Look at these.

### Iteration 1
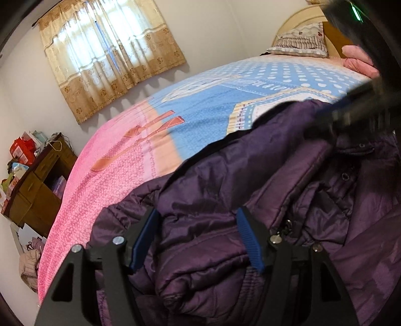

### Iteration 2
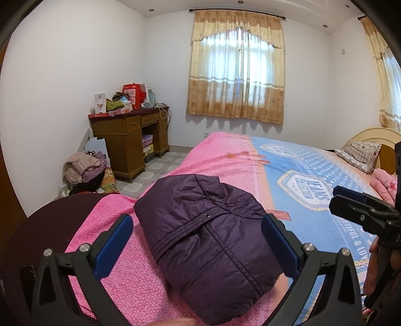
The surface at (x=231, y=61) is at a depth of 166.0 cm.
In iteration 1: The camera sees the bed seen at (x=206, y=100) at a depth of 42.5 cm.
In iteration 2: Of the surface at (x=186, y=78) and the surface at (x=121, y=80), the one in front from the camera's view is the surface at (x=121, y=80).
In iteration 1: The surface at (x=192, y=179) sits 15.1 cm from the camera.
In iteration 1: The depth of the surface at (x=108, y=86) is 126.4 cm.
